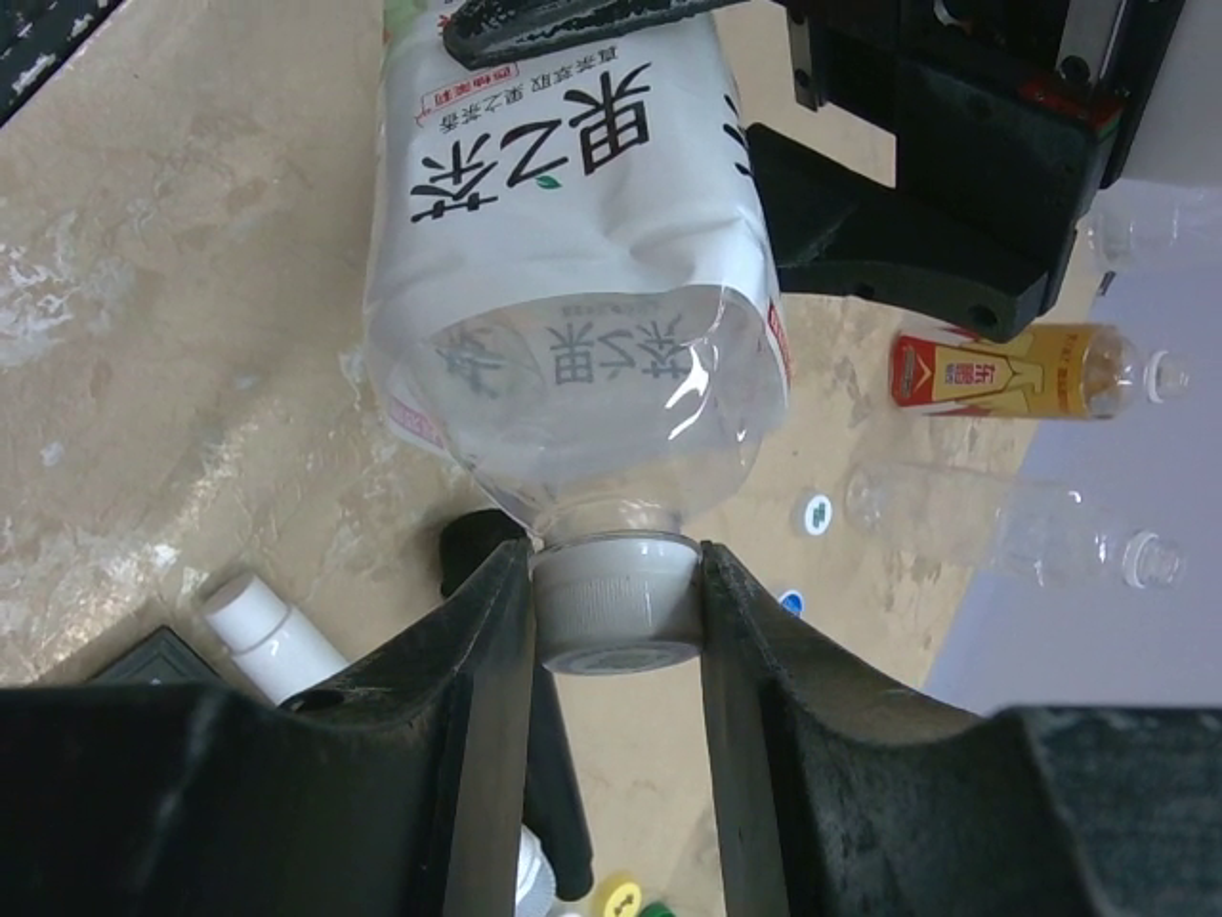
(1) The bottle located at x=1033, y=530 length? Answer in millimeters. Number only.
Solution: 209
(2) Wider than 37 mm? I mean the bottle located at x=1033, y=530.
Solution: yep
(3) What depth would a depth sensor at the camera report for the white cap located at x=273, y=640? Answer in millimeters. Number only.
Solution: 300
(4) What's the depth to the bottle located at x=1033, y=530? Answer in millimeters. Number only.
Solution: 447
